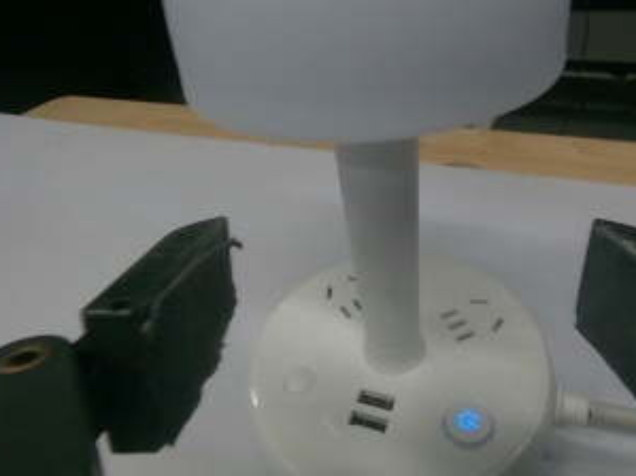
**Question:** Is the round button at [466, 417] closer to the image's left edge than to its right edge?
**Answer:** No

**Question:** Sorting detections by x ascending, would the round button at [466, 417] come before or after an object sitting exactly at the image centre?
**Answer:** After

